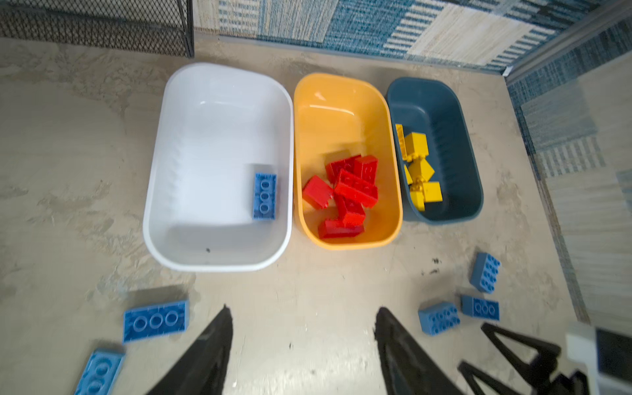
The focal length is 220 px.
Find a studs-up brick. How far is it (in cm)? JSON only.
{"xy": [488, 265], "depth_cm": 41.5}
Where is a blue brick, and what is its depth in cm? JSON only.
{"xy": [159, 320], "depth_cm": 26.2}
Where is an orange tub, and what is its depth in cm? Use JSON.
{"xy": [341, 109], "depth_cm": 40.4}
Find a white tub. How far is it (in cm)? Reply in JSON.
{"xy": [224, 137], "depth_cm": 34.2}
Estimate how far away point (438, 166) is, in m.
0.450
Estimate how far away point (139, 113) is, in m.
0.318
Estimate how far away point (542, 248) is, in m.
0.500
